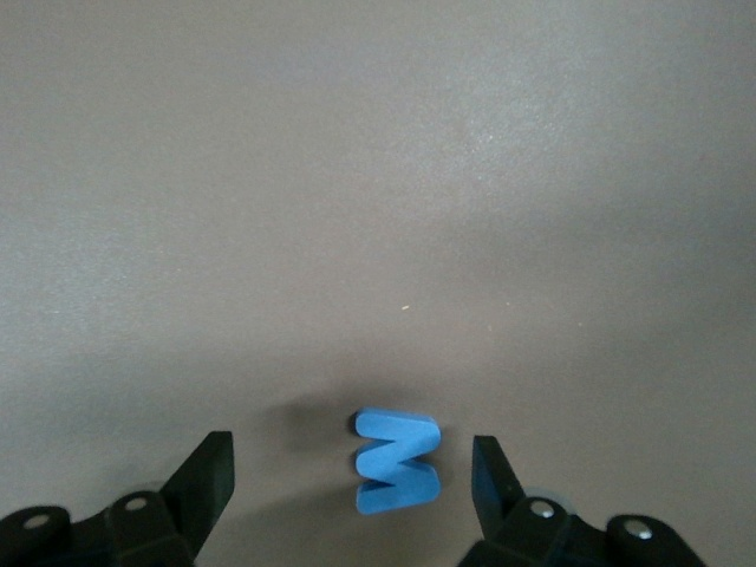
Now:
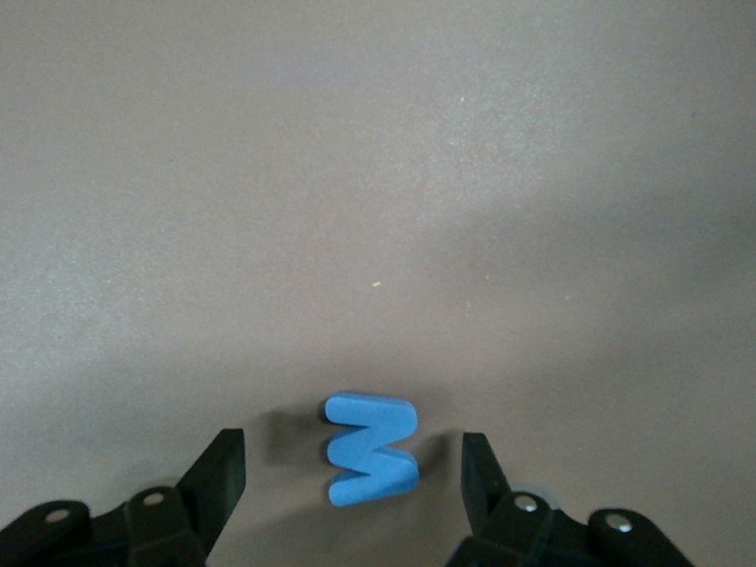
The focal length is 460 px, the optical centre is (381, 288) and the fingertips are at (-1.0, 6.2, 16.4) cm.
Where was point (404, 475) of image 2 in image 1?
[427, 486]
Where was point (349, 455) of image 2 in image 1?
[376, 467]
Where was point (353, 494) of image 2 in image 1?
[379, 503]
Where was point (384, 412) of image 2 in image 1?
[409, 427]
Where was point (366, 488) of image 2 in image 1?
[392, 497]
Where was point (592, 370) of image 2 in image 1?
[598, 371]
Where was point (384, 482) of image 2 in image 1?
[408, 492]
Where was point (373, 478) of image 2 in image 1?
[398, 489]
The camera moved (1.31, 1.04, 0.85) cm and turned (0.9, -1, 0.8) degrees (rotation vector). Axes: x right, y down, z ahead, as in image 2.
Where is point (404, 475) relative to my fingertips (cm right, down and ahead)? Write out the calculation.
Same point in image 1: (427, 486)
Lens distortion: small
With the camera's turn undone = (427, 486) rotated by (-0.9, 1, -0.8) degrees = (438, 494)
Shift in x = 438 − 404 = 34 px
Pixels from centre = 438 − 381 = 57 px
Depth = (focal length × move right − pixels from centre × move ahead) ÷ shift = (460 × 1.31 − 57 × 0.85) ÷ 34 = (602.6 − 48.45) ÷ 34 = 554.15 ÷ 34 = 16.3 cm
Right of the camera = (x − centre x) × depth ÷ focal length = (404 − 381) × 16.3 ÷ 460 = 0.8 cm
Down from the camera = (y − centre y) × depth ÷ focal length = (475 − 288) × 16.3 ÷ 460 = 6.6 cm
From the fingertips = (right, down, depth) − fingertips = (0.8, 6.6, 16.3) − (-1.0, 6.2, 16.4) = (1.8, 0.4, -0.1) cm
Is that point where the fingertips would close? yes
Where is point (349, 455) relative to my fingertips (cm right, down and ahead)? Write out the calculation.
Same point in image 1: (376, 467)
Lens distortion: small
With the camera's turn undone = (376, 467) rotated by (-0.9, 1, -0.8) degrees = (387, 475)
Shift in x = 387 − 349 = 38 px
Pixels from centre = 387 − 381 = 6 px
Depth = (focal length × move right − pixels from centre × move ahead) ÷ shift = (460 × 1.31 − 6 × 0.85) ÷ 38 = (602.6 − 5.1) ÷ 38 = 597.5 ÷ 38 = 15.7 cm
Right of the camera = (x − centre x) × depth ÷ focal length = (349 − 381) × 15.7 ÷ 460 = -1.1 cm
Down from the camera = (y − centre y) × depth ÷ focal length = (455 − 288) × 15.7 ÷ 460 = 5.7 cm
From the fingertips = (right, down, depth) − fingertips = (-1.1, 5.7, 15.7) − (-1.0, 6.2, 16.4) = (-0.1, -0.5, -0.7) cm
Is that point where the fingertips would close? yes
